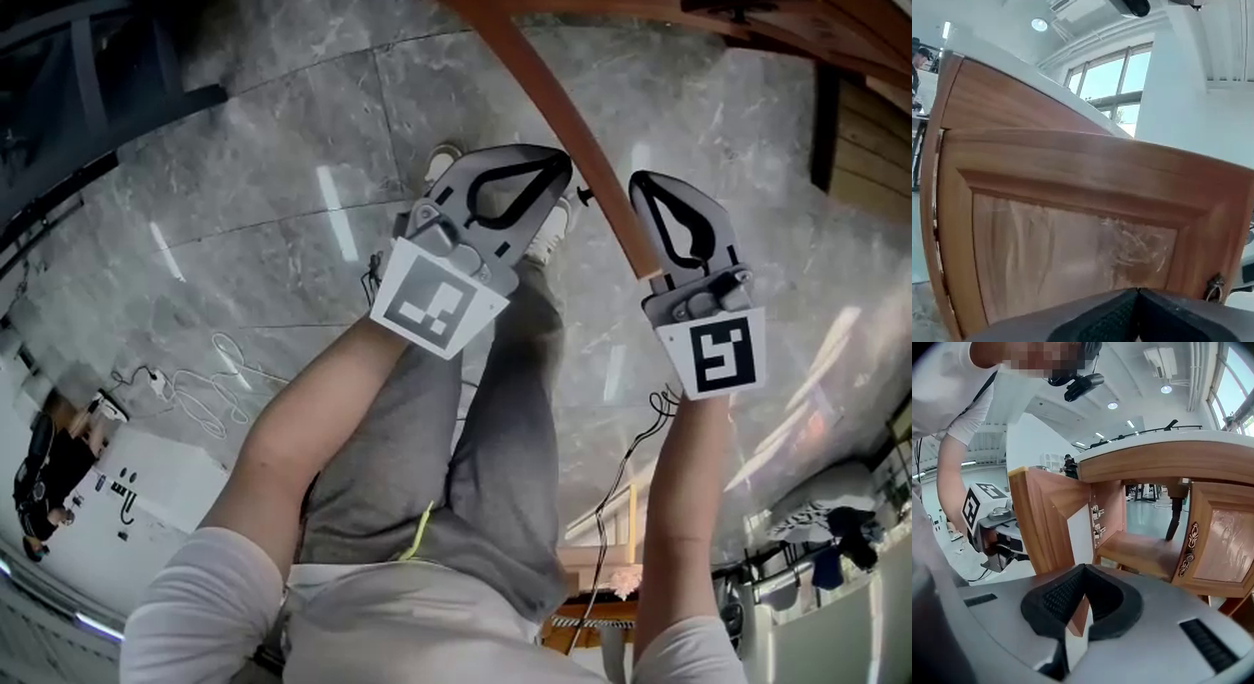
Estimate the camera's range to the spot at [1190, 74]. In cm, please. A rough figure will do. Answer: The spot at [1190, 74] sits about 289 cm away.
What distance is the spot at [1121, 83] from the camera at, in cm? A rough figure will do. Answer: The spot at [1121, 83] sits about 462 cm away.
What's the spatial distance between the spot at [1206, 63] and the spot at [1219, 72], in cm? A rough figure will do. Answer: 32 cm or so.
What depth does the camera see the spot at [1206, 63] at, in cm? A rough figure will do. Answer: Somewhere near 222 cm.
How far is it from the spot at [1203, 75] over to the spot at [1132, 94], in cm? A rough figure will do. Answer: Somewhere around 213 cm.
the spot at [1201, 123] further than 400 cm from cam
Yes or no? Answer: no
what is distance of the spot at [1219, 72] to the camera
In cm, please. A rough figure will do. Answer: Roughly 223 cm from the viewpoint.
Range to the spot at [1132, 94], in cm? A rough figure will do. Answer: About 423 cm.
